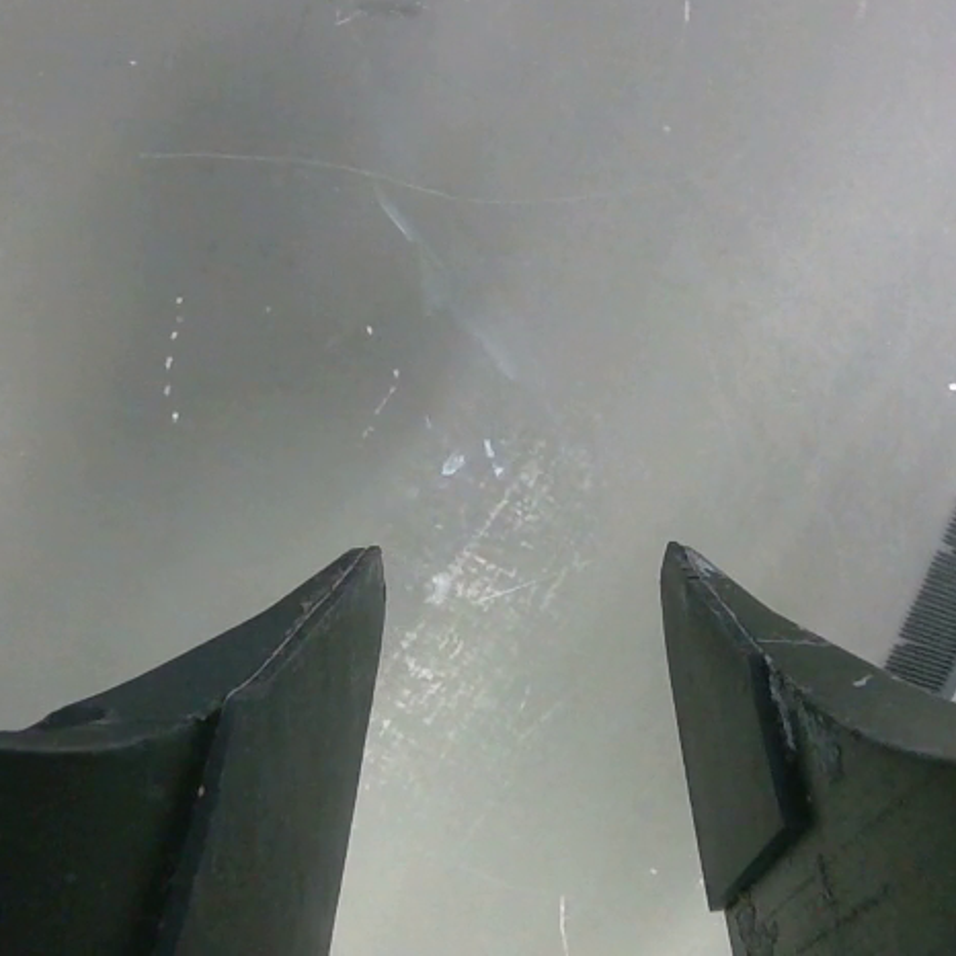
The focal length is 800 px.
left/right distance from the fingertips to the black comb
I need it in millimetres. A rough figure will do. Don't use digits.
one hundred fifty-one millimetres to the right
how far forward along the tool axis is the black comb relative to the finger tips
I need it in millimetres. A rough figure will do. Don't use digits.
sixty millimetres
